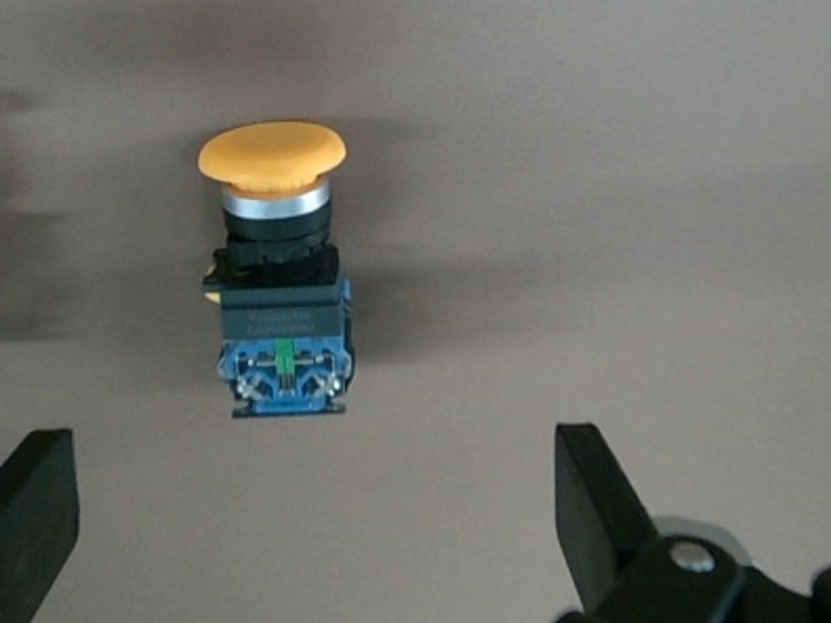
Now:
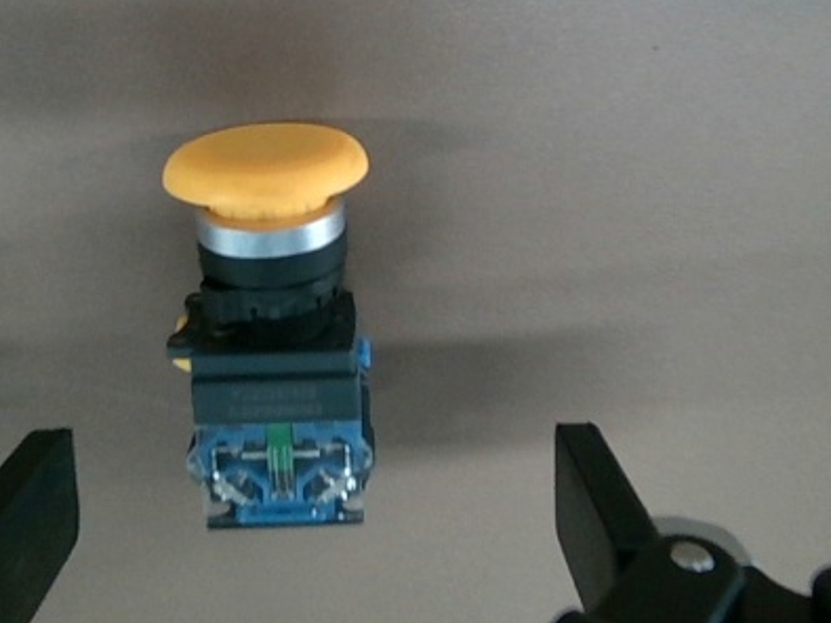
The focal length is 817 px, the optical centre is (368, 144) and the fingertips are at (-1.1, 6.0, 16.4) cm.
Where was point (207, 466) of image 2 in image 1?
[232, 371]
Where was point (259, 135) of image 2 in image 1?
[266, 131]
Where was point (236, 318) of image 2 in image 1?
[252, 262]
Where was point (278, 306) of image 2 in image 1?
[282, 253]
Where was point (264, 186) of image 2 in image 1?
[270, 168]
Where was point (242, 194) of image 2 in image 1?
[256, 174]
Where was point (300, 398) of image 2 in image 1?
[298, 320]
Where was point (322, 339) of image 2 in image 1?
[314, 278]
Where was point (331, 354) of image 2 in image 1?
[320, 288]
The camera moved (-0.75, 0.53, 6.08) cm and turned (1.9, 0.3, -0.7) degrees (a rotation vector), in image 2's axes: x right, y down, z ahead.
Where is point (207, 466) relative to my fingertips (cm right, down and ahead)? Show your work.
Same point in image 1: (232, 371)
Lens distortion: small
Without the rotation = (232, 371) rotated by (-1.9, -0.3, 0.7) degrees = (223, 399)
Shift in y = 399 - 466 = -67 px
Pixels from centre = 399 - 144 = 255 px
Depth = (focal length * move down - pixels from centre * move ahead) / shift = (817 * 0.53 - 255 * 6.08) / (-67) = (433.01 - 1550.4) / (-67) = -1117.39 / (-67) = 16.7 cm
Right of the camera = (x - centre x) * depth / focal length = (207 - 368) * 16.7 / 817 = -3.3 cm
Down from the camera = (y - centre y) * depth / focal length = (466 - 144) * 16.7 / 817 = 6.6 cm
From the fingertips = (right, down, depth) - fingertips = (-3.3, 6.6, 16.7) - (-1.1, 6.0, 16.4) = (-2.2, 0.6, 0.3) cm
Would the fingertips close on that exact spot? maybe
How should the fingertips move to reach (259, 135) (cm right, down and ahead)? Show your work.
Same point in image 1: (266, 131)
Lens distortion: small
Without the rotation = (266, 131) rotated by (-1.9, -0.3, 0.7) degrees = (262, 157)
Shift in y = 157 - 135 = 22 px
Pixels from centre = 157 - 144 = 13 px
Depth = (focal length * move down - pixels from centre * move ahead) / shift = (817 * 0.53 - 13 * 6.08) / 22 = (433.01 - 79.04) / 22 = 353.97 / 22 = 16.1 cm
Right of the camera = (x - centre x) * depth / focal length = (259 - 368) * 16.1 / 817 = -2.1 cm
Down from the camera = (y - centre y) * depth / focal length = (135 - 144) * 16.1 / 817 = -0.2 cm
From the fingertips = (right, down, depth) - fingertips = (-2.1, -0.2, 16.1) - (-1.1, 6.0, 16.4) = (-1.0, -6.2, -0.3) cm
Would the fingertips close on that exact spot? no
